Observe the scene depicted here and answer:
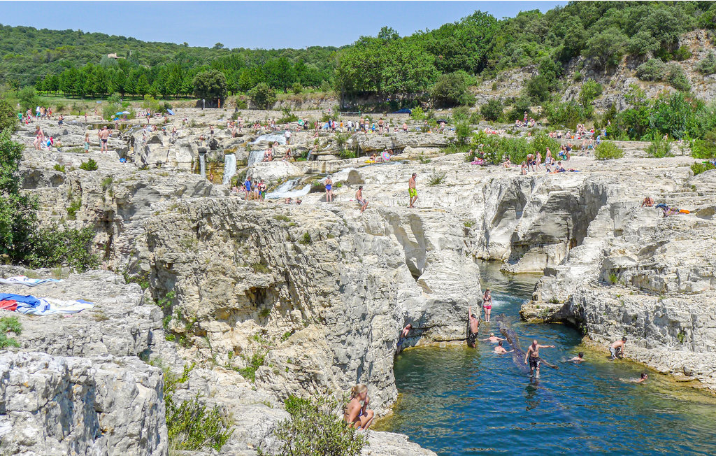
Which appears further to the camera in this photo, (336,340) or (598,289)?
(598,289)

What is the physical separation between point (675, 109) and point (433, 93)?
32.1 meters

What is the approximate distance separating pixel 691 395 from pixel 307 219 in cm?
1308

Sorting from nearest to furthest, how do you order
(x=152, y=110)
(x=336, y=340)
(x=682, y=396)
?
1. (x=336, y=340)
2. (x=682, y=396)
3. (x=152, y=110)

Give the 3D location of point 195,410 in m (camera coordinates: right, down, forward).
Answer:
(-2.88, 3.22, 9.86)

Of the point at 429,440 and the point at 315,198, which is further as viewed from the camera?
the point at 315,198

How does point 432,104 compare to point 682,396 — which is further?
point 432,104

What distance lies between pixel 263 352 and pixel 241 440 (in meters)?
4.55

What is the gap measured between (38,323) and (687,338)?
19097 millimetres

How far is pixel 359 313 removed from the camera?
47.4 feet

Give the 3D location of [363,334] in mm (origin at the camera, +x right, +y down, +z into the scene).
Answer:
(158, 2842, 14844)

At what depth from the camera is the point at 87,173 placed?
18.6m

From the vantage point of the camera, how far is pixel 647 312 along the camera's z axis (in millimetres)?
20078

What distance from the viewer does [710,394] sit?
1716 cm

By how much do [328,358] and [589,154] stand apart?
35.1 meters

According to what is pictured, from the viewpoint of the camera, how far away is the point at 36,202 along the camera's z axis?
56.3 feet

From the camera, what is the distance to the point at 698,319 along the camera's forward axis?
18.6 meters

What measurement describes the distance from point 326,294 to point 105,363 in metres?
7.01

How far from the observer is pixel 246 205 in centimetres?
1489

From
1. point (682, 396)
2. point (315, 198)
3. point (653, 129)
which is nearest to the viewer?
point (682, 396)

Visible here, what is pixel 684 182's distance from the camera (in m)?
28.0

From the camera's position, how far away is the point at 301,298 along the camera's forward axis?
14094mm

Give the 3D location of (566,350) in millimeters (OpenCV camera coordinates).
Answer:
(8116, 4745, 21656)
